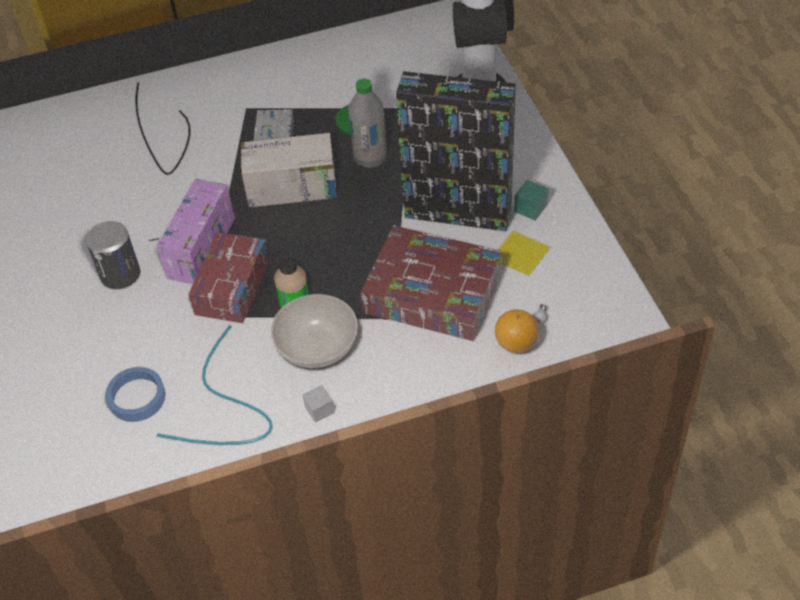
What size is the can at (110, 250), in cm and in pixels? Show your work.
Physical size: about 12.6 cm
Opposite edges: (101, 222), (124, 288)
Apparent size = sqrt((124 - 101)^2 + (288 - 222)^2) = 70 px
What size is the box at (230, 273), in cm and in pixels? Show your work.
Physical size: about 15.6 cm
Opposite edges: (212, 317), (245, 237)
Apparent size = sqrt((245 - 212)^2 + (317 - 237)^2) = 87 px
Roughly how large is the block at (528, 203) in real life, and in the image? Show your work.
Physical size: about 6.2 cm
Opposite edges: (524, 215), (537, 184)
Apparent size = sqrt((537 - 524)^2 + (215 - 184)^2) = 34 px
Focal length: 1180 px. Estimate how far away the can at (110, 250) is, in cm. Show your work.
Depth = focal length * physical size / apparent size = 1180 * 12.6 / 70 = 212.4 cm
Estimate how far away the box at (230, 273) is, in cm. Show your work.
Depth = focal length * physical size / apparent size = 1180 * 15.6 / 87 = 211.6 cm
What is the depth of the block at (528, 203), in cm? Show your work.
Depth = focal length * physical size / apparent size = 1180 * 6.2 / 34 = 215.2 cm
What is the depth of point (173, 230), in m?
2.077
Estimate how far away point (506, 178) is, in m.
2.051
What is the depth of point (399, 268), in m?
2.036
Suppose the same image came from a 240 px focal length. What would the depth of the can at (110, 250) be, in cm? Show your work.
Depth = focal length * physical size / apparent size = 240 * 12.6 / 70 = 43.2 cm
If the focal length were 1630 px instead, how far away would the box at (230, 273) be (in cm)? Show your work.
Depth = focal length * physical size / apparent size = 1630 * 15.6 / 87 = 292.3 cm
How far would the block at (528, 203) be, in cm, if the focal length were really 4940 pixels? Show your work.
Depth = focal length * physical size / apparent size = 4940 * 6.2 / 34 = 900.8 cm
